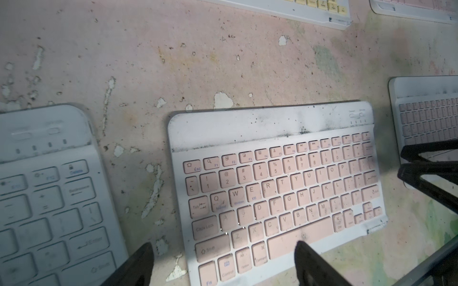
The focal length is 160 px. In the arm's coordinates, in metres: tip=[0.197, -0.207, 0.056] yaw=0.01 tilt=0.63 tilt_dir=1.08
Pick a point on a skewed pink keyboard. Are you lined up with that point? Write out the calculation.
Skewed pink keyboard: at (269, 197)
Going straight down, the gripper lands at: (208, 215)
Offset right in the image ≈ 0.060 m
Offset up in the image ≈ 0.010 m
Image right, in the arm's axes = (cos(yaw), sin(yaw)) = (cos(0.01), sin(0.01)) = (1.000, 0.010)
Image up, in the arm's axes = (-sin(yaw), cos(yaw)) = (-0.010, 1.000)
Move = offset right × image right + offset up × image up = 0.060 × (1.000, 0.010) + 0.010 × (-0.010, 1.000) = (0.060, 0.011) m
New position = tip + move = (0.197, -0.207) + (0.060, 0.011) = (0.257, -0.196) m
Length of the move = √(0.060² + 0.011²) = 0.061 m
Lined up (within 0.02 m)? 0.061 ≥ 0.02, so no
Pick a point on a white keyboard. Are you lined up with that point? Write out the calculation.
White keyboard: at (277, 174)
Going straight down, the gripper lands at: (208, 215)
Offset right in the image ≈ 0.068 m
Offset up in the image ≈ 0.031 m
Image right, in the arm's axes = (cos(yaw), sin(yaw)) = (cos(0.01), sin(0.01)) = (1.000, 0.010)
Image up, in the arm's axes = (-sin(yaw), cos(yaw)) = (-0.010, 1.000)
Move = offset right × image right + offset up × image up = 0.068 × (1.000, 0.010) + 0.031 × (-0.010, 1.000) = (0.068, 0.032) m
New position = tip + move = (0.197, -0.207) + (0.068, 0.032) = (0.265, -0.175) m
Length of the move = √(0.068² + 0.032²) = 0.075 m
Lined up (within 0.02 m)? 0.075 ≥ 0.02, so no
